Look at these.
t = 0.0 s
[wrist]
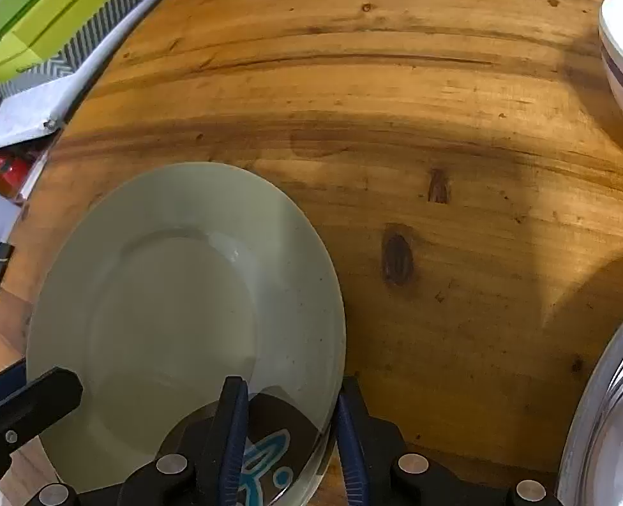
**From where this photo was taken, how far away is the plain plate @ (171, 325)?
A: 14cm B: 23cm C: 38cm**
A

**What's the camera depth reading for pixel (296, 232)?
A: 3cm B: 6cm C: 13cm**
C

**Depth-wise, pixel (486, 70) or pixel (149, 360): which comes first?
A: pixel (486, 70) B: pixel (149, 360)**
B

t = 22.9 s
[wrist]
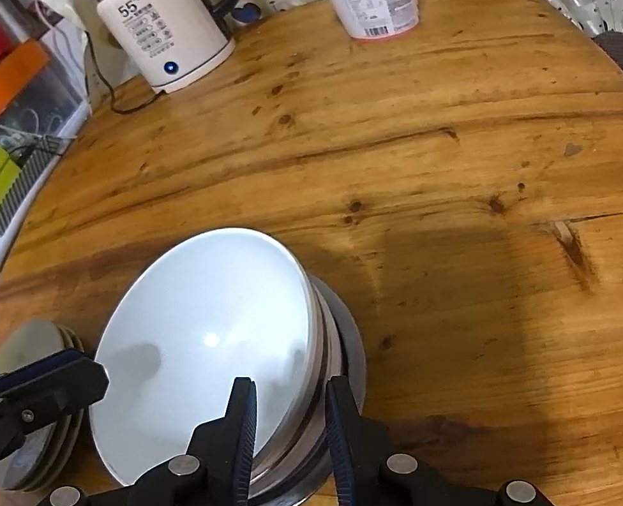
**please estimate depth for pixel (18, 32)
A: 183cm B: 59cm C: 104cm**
B

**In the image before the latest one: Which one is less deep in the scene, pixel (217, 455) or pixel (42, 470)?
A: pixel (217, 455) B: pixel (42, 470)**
A

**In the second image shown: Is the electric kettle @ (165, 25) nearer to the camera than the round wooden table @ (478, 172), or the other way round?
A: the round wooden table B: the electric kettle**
A

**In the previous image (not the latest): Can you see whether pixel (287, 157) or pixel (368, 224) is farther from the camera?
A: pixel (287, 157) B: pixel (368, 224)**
A

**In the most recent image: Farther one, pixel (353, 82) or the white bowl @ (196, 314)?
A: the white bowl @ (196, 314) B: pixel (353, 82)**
B

